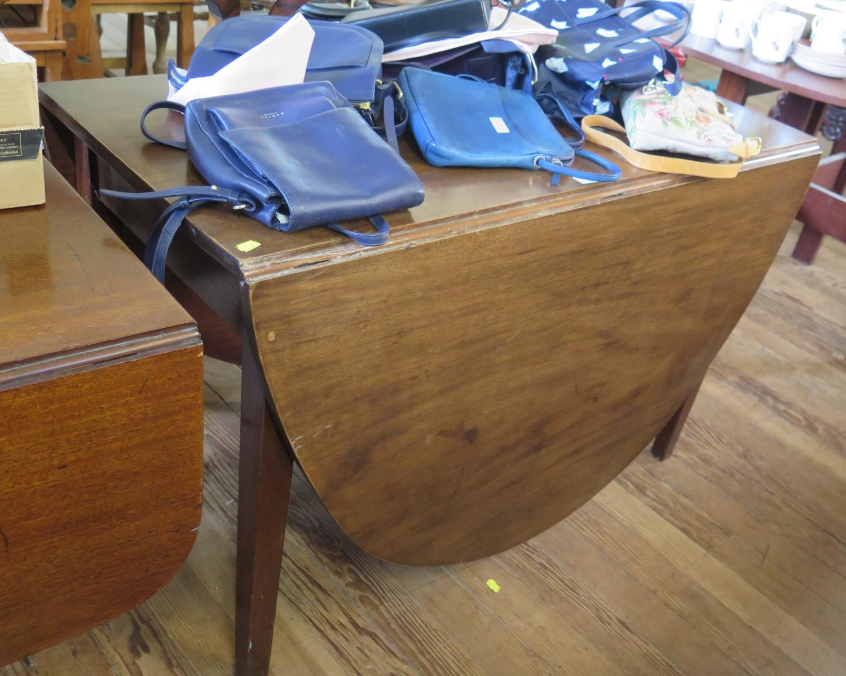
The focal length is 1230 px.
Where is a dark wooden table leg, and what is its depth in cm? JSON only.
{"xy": [673, 428], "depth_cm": 224.6}
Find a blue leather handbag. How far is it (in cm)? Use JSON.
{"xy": [286, 166], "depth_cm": 144.3}
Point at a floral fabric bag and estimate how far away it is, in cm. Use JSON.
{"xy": [675, 132], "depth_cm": 177.6}
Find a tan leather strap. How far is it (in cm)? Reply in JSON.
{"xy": [661, 161], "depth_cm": 174.9}
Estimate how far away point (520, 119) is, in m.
1.758
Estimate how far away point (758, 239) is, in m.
1.986
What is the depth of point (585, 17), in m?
1.971
